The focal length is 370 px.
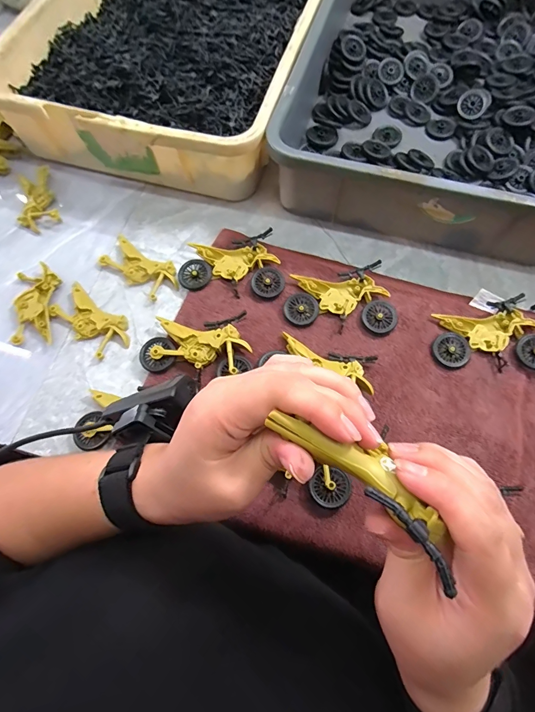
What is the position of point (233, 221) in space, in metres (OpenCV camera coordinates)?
(-0.043, -0.170, 0.463)

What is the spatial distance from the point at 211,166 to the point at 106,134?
122 millimetres

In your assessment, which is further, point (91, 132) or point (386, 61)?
point (386, 61)

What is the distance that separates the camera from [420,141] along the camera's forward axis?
0.501 metres

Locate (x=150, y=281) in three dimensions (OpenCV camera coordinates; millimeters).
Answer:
(-135, -87, 424)

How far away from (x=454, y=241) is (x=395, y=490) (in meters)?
0.359

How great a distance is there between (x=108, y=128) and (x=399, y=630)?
19.95 inches

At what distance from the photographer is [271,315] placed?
41.1cm

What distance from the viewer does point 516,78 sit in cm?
51.5

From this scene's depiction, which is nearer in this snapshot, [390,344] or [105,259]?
[390,344]

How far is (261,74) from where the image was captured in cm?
49.1

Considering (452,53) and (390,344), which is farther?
(452,53)

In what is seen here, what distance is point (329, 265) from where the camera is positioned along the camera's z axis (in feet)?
1.418

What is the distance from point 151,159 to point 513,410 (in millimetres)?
488

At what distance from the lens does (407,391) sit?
37.4cm

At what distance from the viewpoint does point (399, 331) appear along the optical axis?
15.56 inches

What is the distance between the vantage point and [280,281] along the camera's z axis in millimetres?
411

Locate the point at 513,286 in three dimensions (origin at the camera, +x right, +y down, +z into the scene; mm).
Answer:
(282, -80, 419)

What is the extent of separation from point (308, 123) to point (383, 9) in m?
0.298

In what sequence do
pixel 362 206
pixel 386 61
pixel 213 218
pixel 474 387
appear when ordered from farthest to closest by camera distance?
pixel 386 61, pixel 213 218, pixel 362 206, pixel 474 387

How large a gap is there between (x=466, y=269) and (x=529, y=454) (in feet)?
0.693

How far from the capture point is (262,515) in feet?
1.087

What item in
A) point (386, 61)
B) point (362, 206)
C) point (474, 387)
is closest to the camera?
point (474, 387)
